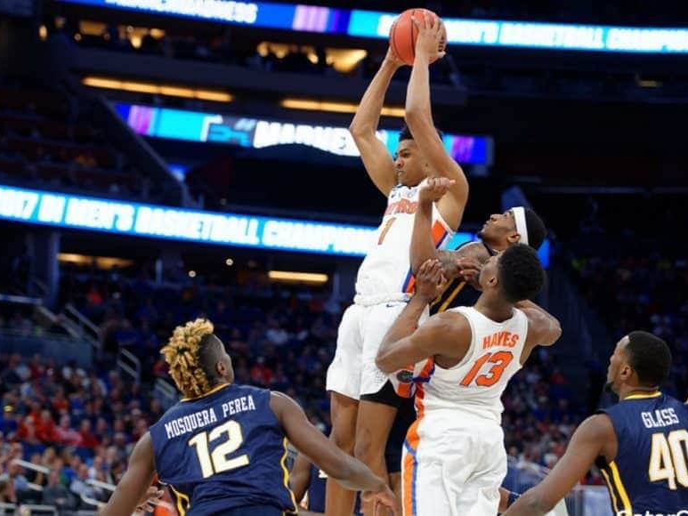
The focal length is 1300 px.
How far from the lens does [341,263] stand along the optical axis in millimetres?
36067

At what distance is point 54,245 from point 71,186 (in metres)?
1.54

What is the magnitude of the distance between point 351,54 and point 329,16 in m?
2.98

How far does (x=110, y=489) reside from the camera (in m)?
17.7

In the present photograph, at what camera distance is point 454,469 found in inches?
261

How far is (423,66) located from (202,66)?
3289 cm

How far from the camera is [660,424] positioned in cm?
636

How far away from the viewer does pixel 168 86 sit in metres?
40.0

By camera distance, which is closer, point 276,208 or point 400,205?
point 400,205

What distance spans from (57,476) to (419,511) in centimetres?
1104

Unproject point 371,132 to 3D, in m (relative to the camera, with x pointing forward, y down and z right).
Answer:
(7.76, -0.75, 0.17)

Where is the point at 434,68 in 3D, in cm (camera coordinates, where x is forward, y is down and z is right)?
(4128, -605, 289)

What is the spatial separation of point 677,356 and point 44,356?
15.6 m

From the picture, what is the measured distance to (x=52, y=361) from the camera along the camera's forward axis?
77.1 feet

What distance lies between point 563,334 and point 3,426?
63.2 ft

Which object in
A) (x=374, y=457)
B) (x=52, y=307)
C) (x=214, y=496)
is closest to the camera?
(x=214, y=496)

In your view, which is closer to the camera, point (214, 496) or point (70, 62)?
point (214, 496)

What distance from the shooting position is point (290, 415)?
6145 mm

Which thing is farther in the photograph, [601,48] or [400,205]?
[601,48]

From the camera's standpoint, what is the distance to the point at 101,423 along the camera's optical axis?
20463 millimetres

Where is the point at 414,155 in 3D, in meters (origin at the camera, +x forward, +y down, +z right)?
(7.43, -0.59, 0.40)

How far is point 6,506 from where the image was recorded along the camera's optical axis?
50.4 feet

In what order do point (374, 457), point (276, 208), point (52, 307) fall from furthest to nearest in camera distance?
point (276, 208)
point (52, 307)
point (374, 457)
